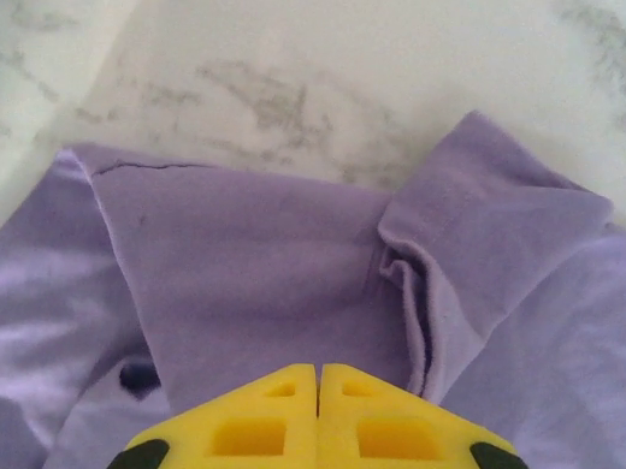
- camera to the point at (491, 340) distance pls
Give it in centimetres. Answer in JSON.
- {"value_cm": 18.9}
- So how far away from us is the point at (94, 99) in this picture? Give it in centimetres. Answer in JSON.
- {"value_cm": 15.8}
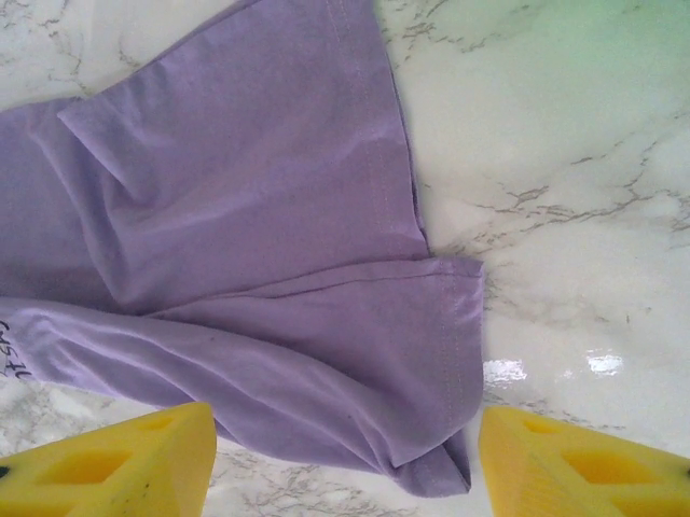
- camera to the point at (175, 497) distance pls
Give it in centimetres. Answer in JSON.
- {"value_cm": 7.5}
- So how far away from us is the point at (571, 395) in this picture? Give it in centimetres. Answer in JSON.
- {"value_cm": 21.6}
